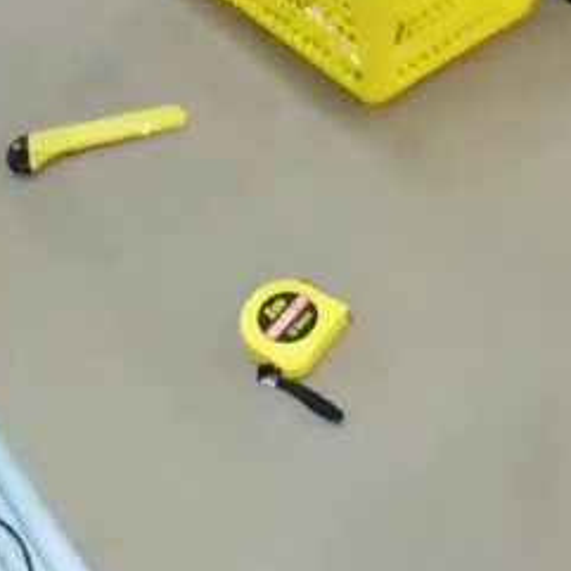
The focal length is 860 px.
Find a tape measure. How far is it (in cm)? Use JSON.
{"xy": [292, 323], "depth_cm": 54.2}
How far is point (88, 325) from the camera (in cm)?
58.4
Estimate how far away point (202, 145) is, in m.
0.647
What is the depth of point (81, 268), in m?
0.607
